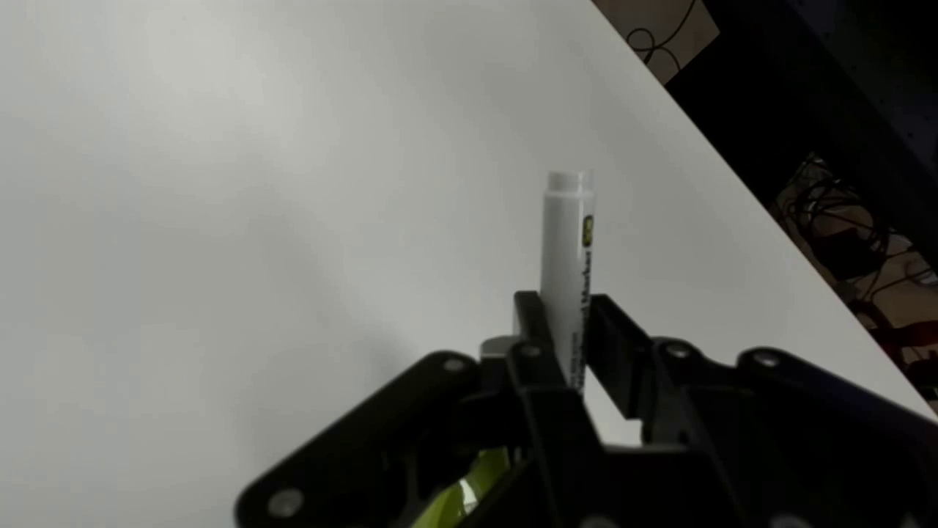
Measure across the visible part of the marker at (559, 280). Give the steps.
True span ≈ 1.5 cm
Endpoints: (541, 279), (589, 282)
Span in the image = √((589 − 541)² + (282 − 279)²) = 48 px
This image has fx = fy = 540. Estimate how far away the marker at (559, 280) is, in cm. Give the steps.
Depth = focal length × true span ÷ span in the image = 540 × 1.5 ÷ 48 = 16.9 cm
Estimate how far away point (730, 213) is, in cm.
38.1
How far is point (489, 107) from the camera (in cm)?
34.6
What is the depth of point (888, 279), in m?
1.37
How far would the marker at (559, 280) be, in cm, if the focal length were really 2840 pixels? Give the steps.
Depth = focal length × true span ÷ span in the image = 2840 × 1.5 ÷ 48 = 88.8 cm
